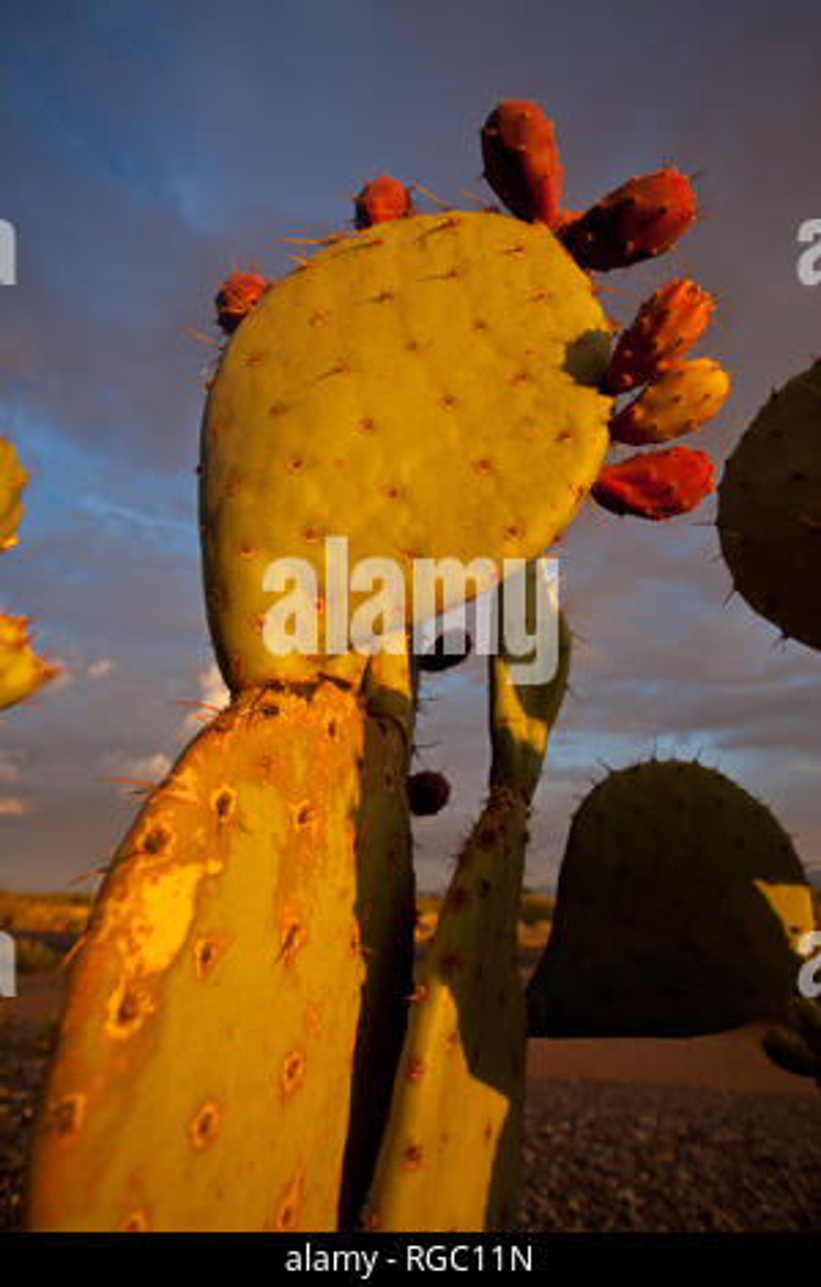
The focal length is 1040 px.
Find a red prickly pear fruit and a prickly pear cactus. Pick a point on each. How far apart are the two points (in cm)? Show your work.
Red prickly pear fruit: at (633, 223), depth ≈ 53.8 cm
Prickly pear cactus: at (321, 729), depth ≈ 43.1 cm
Difference in the image plane ≈ 29.5 cm
Depth difference = 53.8 − 43.1 = 10.7 cm
Distance = √(difference in the image plane² + depth difference²) = √(29.5² + 10.7²) = 31.4 cm
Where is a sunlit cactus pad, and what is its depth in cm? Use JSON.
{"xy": [403, 409], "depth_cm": 49.1}
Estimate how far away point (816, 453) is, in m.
0.528
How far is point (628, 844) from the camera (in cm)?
70.3
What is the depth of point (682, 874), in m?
0.693
